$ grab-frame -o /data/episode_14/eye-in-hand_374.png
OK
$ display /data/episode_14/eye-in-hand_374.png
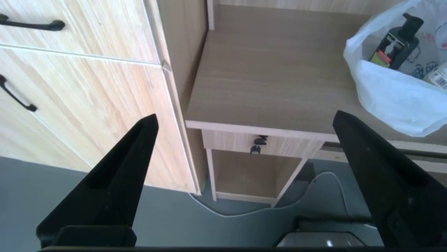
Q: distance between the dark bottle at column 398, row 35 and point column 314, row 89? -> About 8.3 inches, straight-line.
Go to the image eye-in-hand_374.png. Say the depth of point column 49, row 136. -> Roughly 32.2 inches from the viewpoint.
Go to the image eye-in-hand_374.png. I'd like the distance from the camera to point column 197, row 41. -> 24.1 inches.
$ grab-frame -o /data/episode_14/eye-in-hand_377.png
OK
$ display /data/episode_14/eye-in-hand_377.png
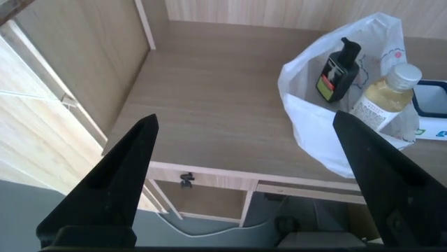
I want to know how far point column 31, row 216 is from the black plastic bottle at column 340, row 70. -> Roughly 56.2 inches in a straight line.
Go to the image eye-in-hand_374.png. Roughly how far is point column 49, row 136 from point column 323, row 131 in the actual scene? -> Roughly 34.9 inches in a straight line.
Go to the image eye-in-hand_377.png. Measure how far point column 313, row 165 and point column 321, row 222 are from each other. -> The distance is about 29.7 inches.
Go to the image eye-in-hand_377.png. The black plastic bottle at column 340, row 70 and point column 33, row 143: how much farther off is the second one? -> Around 5.1 inches, I think.
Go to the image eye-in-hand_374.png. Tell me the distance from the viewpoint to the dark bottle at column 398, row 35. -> Roughly 20.2 inches from the viewpoint.
